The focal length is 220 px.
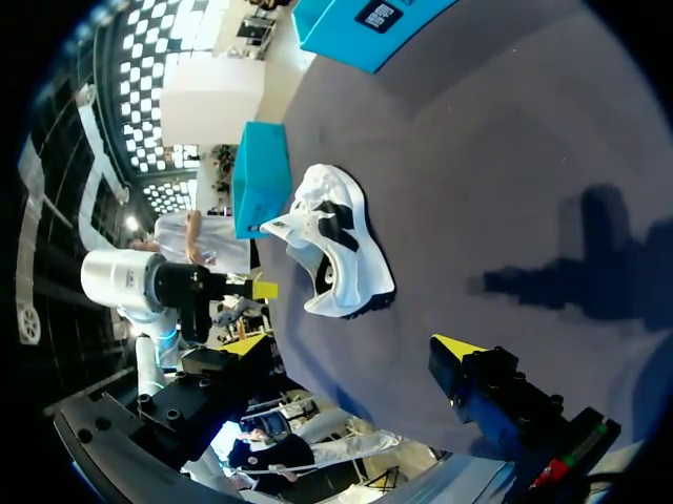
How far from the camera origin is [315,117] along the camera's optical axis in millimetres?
466

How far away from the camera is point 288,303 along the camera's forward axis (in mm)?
744

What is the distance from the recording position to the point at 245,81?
3.710 metres

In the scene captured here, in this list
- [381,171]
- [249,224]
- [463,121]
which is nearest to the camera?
[463,121]

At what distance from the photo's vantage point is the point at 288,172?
62.1cm

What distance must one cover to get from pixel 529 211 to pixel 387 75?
299mm

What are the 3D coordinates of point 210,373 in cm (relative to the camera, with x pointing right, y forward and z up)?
(-5.2, 6.1, -4.3)

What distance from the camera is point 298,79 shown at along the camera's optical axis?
8.057ft

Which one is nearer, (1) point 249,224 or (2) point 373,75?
(2) point 373,75

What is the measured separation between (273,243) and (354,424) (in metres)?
2.356

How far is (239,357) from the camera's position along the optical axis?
77 millimetres

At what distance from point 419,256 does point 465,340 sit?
123 millimetres

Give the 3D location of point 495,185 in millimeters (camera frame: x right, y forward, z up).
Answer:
(147, 181, 74)

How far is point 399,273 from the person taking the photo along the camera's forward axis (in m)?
0.310

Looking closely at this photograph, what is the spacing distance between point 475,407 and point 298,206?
35.3cm

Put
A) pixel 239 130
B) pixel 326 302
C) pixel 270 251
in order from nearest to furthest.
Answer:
1. pixel 326 302
2. pixel 270 251
3. pixel 239 130

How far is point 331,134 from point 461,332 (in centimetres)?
43.1

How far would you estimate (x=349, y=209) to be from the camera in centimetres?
33.6

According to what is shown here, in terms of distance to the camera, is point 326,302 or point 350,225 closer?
point 326,302

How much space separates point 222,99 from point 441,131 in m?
6.080

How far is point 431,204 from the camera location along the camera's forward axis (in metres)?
0.252

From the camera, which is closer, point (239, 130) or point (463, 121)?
point (463, 121)

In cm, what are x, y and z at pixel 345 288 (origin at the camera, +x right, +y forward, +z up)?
(-0.8, 29.1, -4.0)
